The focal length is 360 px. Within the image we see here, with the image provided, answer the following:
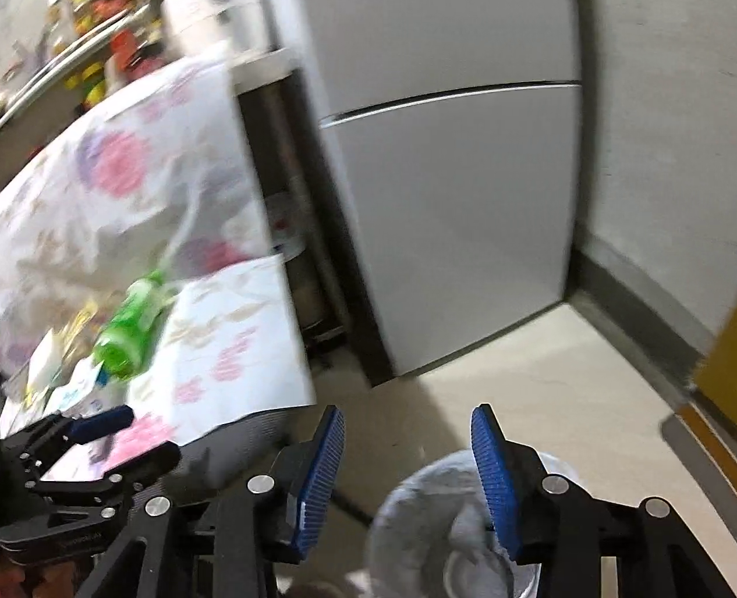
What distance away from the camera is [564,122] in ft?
1.890

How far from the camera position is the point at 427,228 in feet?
2.068

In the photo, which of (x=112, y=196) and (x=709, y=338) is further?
(x=709, y=338)

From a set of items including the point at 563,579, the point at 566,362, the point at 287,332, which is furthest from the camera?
the point at 566,362

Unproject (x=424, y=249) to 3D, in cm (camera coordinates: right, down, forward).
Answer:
(10.3, -9.2, 65.4)

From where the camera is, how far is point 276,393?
30.5cm

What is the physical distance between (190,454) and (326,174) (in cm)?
54.5

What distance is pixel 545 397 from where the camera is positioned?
2.380 ft

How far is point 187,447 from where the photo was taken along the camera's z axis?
0.279 m

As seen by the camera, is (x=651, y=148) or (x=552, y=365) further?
(x=552, y=365)

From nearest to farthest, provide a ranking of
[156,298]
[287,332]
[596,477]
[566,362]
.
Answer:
[287,332] → [156,298] → [596,477] → [566,362]

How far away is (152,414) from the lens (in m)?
0.324

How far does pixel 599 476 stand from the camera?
21.61 inches

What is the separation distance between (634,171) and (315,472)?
0.828 m

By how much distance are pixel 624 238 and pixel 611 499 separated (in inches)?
23.33

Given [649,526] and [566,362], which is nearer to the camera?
[649,526]

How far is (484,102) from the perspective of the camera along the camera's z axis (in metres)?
0.514

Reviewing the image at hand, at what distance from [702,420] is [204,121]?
1147 millimetres

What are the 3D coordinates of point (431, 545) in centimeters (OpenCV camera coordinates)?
(8.4, 36.0, 43.0)

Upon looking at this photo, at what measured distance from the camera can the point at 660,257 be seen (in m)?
0.595

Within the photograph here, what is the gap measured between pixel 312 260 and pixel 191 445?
580 millimetres

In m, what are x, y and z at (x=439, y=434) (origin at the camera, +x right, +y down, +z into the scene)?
(0.151, 0.294, 0.731)

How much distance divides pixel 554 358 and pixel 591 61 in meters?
0.724
